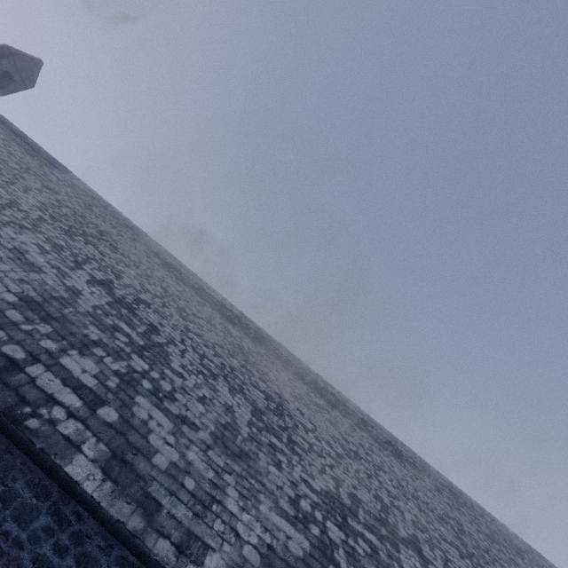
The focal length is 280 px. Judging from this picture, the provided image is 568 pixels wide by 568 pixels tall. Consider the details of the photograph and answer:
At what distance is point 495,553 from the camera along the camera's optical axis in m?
9.70

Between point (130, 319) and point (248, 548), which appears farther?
point (130, 319)

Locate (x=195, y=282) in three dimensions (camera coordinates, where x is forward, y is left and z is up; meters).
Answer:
(12.65, 3.93, 0.06)

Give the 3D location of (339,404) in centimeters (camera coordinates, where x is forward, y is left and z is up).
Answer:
(1190, -232, -504)

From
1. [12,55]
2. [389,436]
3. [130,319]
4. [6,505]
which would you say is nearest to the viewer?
[6,505]

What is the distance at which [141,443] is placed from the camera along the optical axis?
4.95 m

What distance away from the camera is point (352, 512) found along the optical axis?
6.92 metres

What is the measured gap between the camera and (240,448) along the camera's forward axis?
6.36m

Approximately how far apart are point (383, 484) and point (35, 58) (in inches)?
1050

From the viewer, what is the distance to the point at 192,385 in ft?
23.1

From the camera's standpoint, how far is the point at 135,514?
13.2 ft

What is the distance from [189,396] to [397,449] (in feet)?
31.3

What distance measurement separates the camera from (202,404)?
6.75 m

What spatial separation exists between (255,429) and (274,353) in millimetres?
4874

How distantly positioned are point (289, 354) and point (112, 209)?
1056 cm

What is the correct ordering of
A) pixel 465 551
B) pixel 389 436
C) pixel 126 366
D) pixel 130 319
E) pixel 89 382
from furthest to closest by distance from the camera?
pixel 389 436 > pixel 465 551 > pixel 130 319 > pixel 126 366 > pixel 89 382

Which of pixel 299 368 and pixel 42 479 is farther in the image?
pixel 299 368

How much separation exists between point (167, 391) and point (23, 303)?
3.41 metres

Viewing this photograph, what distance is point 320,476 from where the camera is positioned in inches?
288

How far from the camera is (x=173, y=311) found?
9469 millimetres

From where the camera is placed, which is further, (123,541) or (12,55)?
(12,55)

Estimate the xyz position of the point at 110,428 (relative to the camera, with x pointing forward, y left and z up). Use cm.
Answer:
(482, 294, -245)

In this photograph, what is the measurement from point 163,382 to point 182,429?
3.94ft
